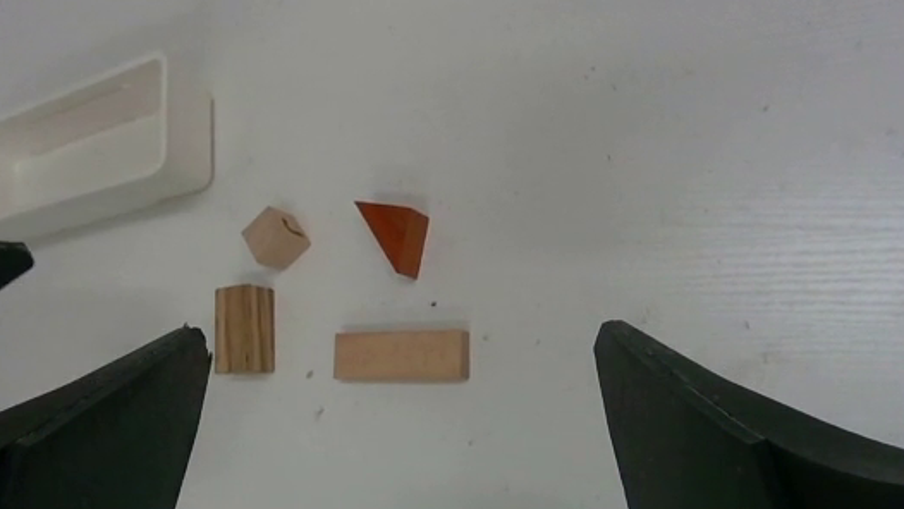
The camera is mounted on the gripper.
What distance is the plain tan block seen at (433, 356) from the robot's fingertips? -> 26.6 centimeters
